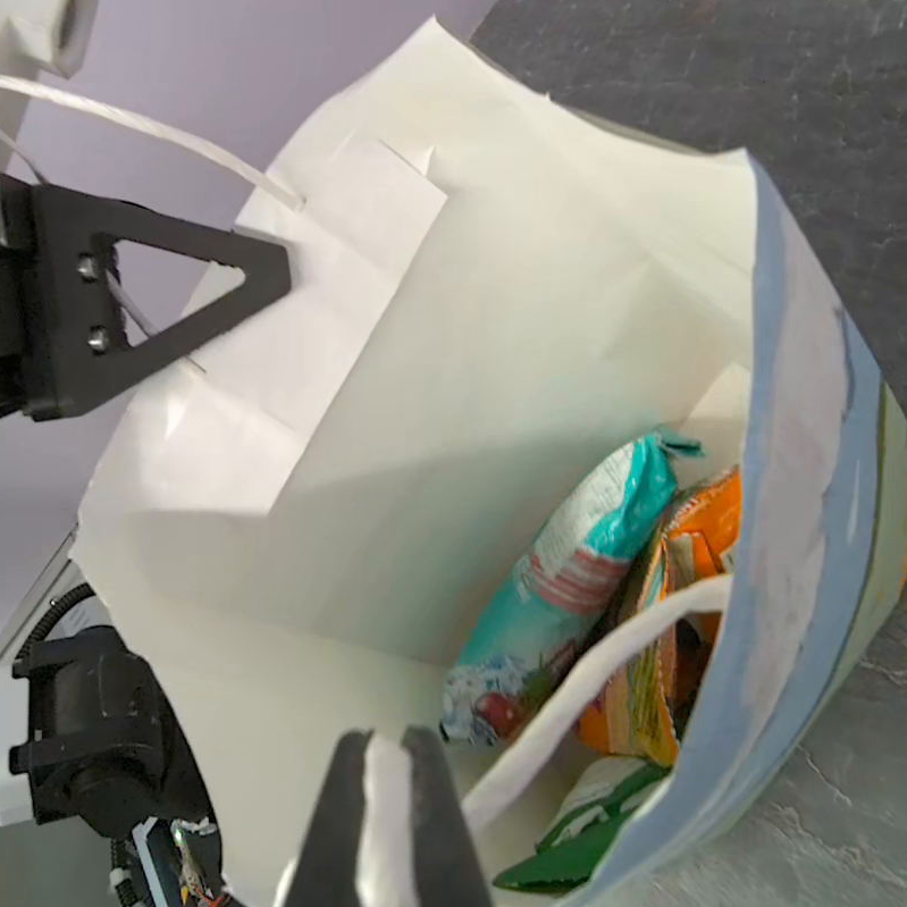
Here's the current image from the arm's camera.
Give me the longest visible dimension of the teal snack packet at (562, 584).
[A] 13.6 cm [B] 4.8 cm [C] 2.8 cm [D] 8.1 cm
A
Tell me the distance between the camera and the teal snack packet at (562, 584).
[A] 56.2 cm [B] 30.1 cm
B
